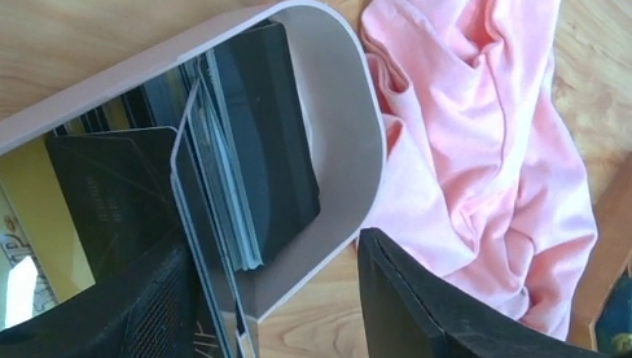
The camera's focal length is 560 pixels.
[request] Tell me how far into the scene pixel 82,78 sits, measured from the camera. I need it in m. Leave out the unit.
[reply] 0.190
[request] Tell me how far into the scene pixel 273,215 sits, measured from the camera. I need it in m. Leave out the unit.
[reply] 0.226
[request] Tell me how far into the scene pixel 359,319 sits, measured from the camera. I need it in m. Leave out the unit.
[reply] 0.317
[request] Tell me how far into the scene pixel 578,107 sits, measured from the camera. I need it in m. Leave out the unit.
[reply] 0.504
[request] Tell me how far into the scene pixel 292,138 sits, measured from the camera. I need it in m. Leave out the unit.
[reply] 0.233
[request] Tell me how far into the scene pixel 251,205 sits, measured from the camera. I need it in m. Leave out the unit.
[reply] 0.213
